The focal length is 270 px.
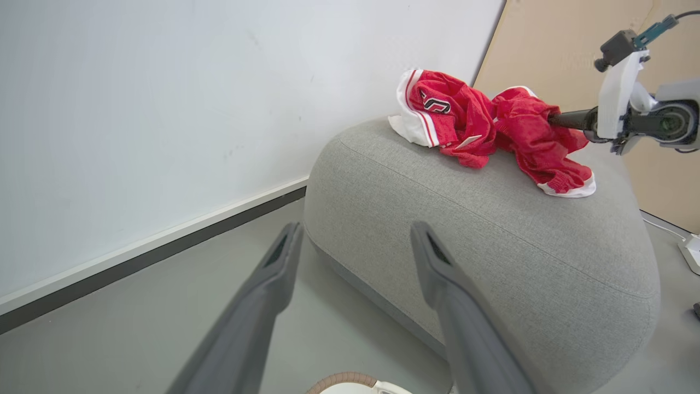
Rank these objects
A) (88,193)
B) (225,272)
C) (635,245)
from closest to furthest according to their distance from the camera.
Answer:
(635,245) < (88,193) < (225,272)

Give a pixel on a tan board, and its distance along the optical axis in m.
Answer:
(547,50), 1.195 m

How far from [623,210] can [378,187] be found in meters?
0.369

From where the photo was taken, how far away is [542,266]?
327mm

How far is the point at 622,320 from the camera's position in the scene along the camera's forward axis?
296mm

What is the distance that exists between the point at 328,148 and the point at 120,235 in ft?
1.422

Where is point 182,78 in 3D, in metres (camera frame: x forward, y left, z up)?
(0.448, 0.286, 0.225)

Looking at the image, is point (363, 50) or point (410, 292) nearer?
point (410, 292)

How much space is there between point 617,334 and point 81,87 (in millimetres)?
765

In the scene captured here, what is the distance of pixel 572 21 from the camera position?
1.099 metres

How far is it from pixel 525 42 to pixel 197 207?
5.150 feet

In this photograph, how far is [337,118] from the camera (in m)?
0.817

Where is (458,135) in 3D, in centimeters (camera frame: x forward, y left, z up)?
(43.8, -17.9, 12.1)

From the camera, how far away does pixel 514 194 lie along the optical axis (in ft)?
1.245

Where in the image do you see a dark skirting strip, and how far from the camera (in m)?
(137,264), 0.541 m

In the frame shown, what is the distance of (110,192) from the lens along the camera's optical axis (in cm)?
44.9

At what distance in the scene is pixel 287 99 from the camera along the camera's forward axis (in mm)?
638

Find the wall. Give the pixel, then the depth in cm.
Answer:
(164,110), 45.2 cm

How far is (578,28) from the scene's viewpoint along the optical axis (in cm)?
109.3

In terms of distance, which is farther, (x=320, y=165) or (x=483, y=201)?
(x=320, y=165)
